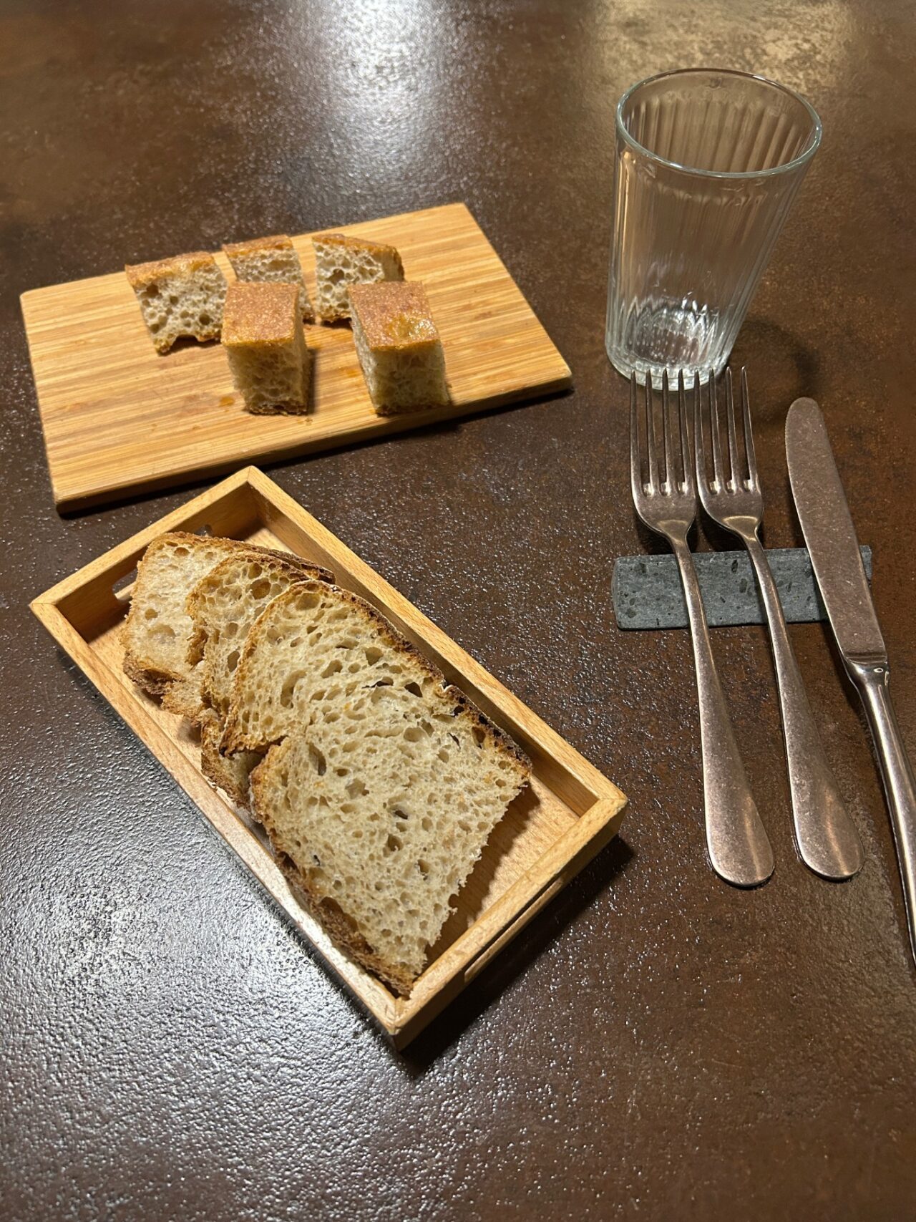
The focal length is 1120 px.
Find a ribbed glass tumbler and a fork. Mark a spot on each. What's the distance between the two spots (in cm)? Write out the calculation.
Ribbed glass tumbler: pixel (699, 212), depth ≈ 42.0 cm
Fork: pixel (718, 738), depth ≈ 37.5 cm
Offset in the image plane ≈ 19.2 cm
Depth offset = 42.0 − 37.5 = 4.5 cm
Total distance = √(offset in the image plane² + depth offset²) = √(19.2² + 4.5²) = 19.7 cm
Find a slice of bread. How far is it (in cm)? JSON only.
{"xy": [366, 772], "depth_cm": 34.5}
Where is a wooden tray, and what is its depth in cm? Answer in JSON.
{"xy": [511, 848], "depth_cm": 35.9}
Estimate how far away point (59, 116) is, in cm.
64.7
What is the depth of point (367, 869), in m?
0.331
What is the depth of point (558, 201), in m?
0.587
